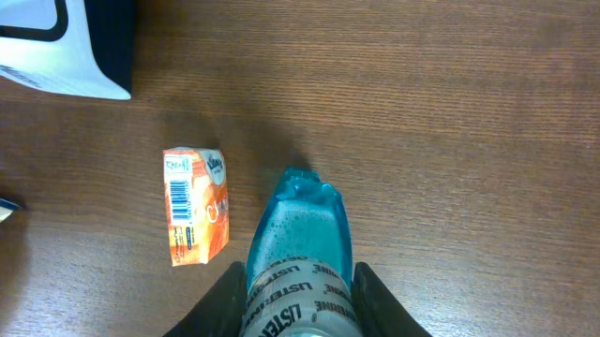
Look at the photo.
the surface at 139,37 distance to camera = 0.241 metres
the surface at 143,55 distance to camera = 0.242 metres
measured depth of the surface at 419,71 = 0.227 metres
viewer distance to the surface at 395,95 = 0.229 metres
